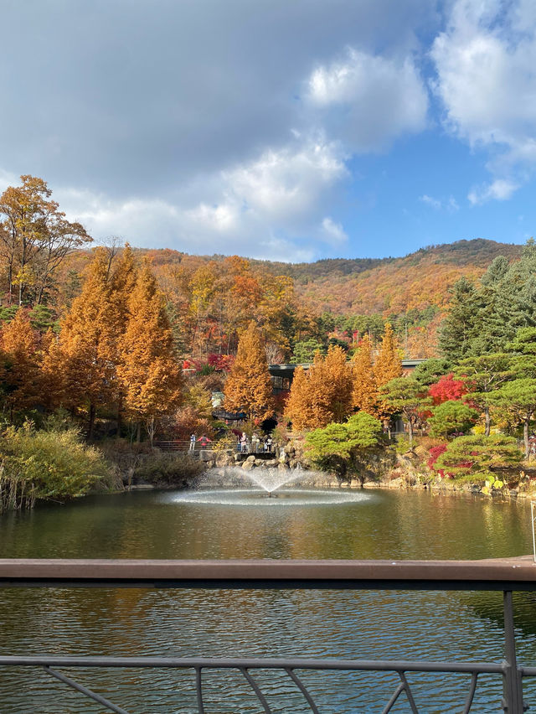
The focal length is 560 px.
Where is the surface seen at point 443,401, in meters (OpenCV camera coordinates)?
(8.01, 2.05, 25.52)

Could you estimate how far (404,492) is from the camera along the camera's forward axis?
2155 cm

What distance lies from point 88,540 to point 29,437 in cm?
625

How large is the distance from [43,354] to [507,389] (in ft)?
58.9

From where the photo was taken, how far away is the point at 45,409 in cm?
2244

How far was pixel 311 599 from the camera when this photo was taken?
7801mm

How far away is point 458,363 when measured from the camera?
1024 inches

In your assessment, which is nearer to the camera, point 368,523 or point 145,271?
point 368,523

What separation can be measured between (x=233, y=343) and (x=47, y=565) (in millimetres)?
43302

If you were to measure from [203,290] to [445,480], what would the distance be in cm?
2933

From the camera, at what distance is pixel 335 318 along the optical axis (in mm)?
55219

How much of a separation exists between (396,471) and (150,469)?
10406 millimetres

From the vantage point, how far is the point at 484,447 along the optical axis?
765 inches

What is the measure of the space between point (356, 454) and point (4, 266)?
71.4 ft

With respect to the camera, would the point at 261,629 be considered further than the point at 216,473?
No

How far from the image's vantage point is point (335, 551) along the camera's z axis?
1064 cm

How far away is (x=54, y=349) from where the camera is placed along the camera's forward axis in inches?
859

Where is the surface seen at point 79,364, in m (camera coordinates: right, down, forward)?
(-7.51, 0.28, 22.33)

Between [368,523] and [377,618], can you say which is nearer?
[377,618]

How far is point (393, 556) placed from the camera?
10047 mm

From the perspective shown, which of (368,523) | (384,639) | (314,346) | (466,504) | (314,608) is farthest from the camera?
(314,346)

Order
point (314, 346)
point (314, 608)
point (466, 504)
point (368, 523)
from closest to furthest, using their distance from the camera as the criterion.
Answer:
1. point (314, 608)
2. point (368, 523)
3. point (466, 504)
4. point (314, 346)

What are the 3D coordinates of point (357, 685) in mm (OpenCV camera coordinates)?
(837, 3077, 5242)
